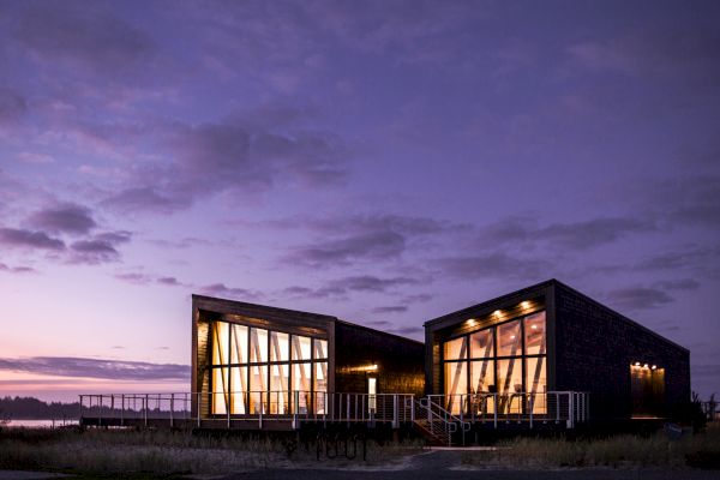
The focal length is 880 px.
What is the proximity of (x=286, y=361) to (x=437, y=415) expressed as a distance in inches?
224

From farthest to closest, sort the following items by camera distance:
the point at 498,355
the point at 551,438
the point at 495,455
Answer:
the point at 498,355 > the point at 551,438 > the point at 495,455

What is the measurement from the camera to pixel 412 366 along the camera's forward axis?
3469cm

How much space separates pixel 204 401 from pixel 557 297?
1330 centimetres

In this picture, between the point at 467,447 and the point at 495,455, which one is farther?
the point at 467,447

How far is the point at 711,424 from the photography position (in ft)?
118

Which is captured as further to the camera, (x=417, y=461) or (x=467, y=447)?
(x=467, y=447)

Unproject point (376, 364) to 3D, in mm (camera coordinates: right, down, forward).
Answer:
(579, 4440, 31375)

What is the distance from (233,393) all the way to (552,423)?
35.4ft

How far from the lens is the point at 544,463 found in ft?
61.1

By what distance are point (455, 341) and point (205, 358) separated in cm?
918

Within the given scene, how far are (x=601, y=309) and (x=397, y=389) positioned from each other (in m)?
8.19

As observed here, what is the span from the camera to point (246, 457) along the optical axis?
21.3 metres

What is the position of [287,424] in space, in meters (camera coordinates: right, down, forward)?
(-2.13, 5.41, 25.77)

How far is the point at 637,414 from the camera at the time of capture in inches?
1335

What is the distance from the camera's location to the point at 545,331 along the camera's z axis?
27.6 metres

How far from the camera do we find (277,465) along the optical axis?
66.7 ft

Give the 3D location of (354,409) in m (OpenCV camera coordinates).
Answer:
(-0.18, 5.65, 29.19)

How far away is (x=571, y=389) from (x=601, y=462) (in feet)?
30.2

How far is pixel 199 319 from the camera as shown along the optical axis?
3200cm

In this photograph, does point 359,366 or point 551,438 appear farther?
point 359,366

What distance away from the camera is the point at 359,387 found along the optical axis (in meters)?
30.0

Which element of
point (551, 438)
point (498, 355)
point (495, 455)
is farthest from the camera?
point (498, 355)
